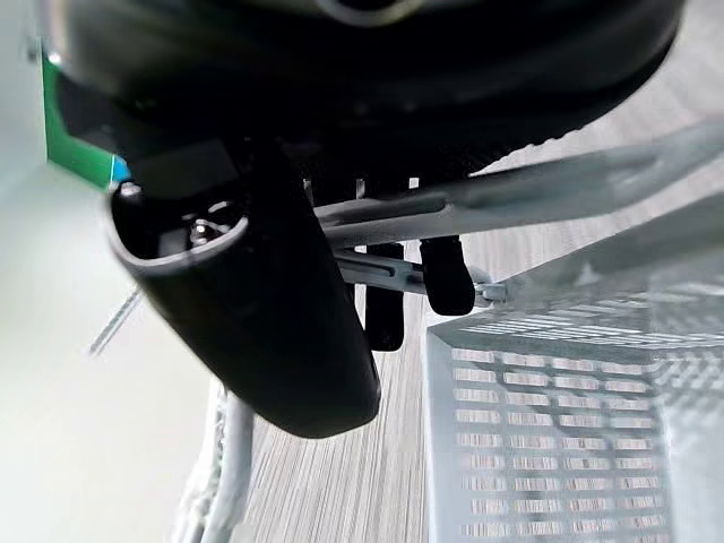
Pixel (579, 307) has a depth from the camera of 15 centimeters.
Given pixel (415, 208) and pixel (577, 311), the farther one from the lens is pixel (577, 311).
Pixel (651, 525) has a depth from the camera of 23 centimeters.
